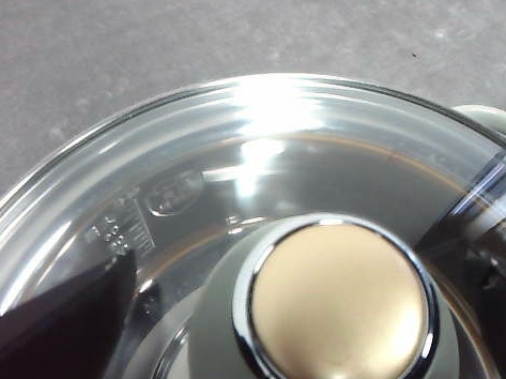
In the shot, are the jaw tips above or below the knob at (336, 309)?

above

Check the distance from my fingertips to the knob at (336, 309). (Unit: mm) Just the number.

28

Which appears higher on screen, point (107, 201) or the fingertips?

point (107, 201)

